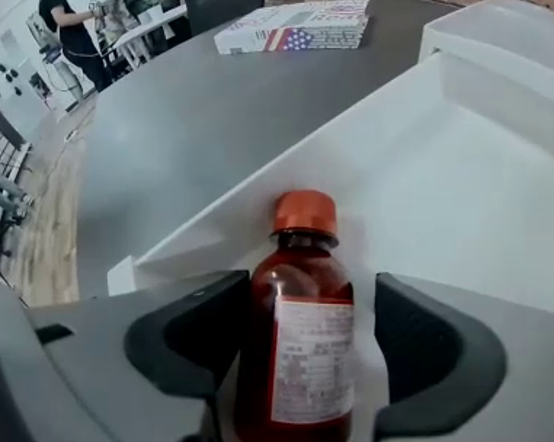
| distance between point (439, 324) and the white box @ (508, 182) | 13 cm |
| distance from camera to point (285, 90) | 23 cm |
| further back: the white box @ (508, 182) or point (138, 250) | Point (138, 250) |
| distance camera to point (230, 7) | 58 cm |
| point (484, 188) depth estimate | 10 cm |
